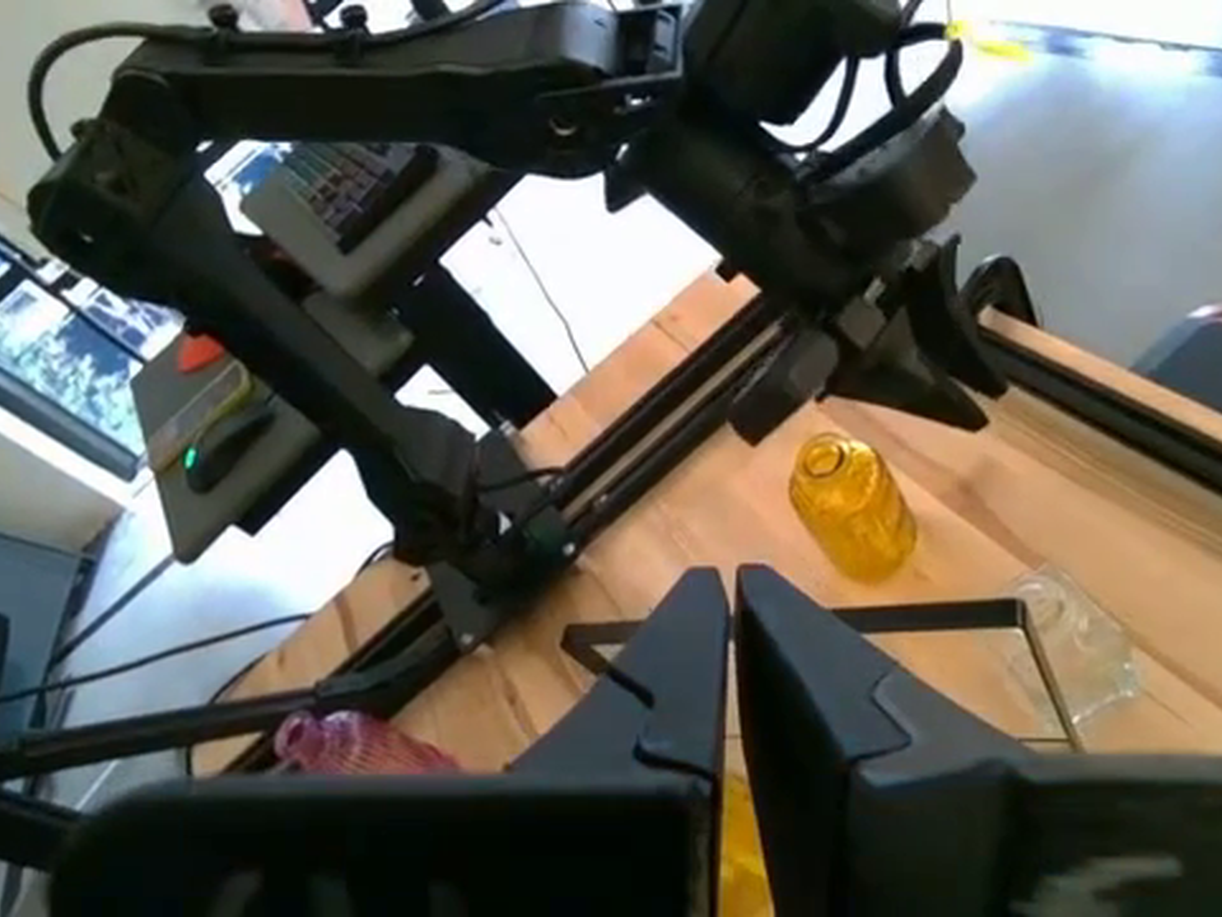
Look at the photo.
- Measure the width of the yellow vase at x=849, y=505 from the image. Report lengths in cm. Number only.
= 6
- Can you estimate how far the yellow vase at x=849, y=505 is from the pink vase at x=344, y=742 in cm? Number only.
= 36
- please estimate depth for the yellow vase at x=849, y=505
Report lengths in cm. Number only.
= 48
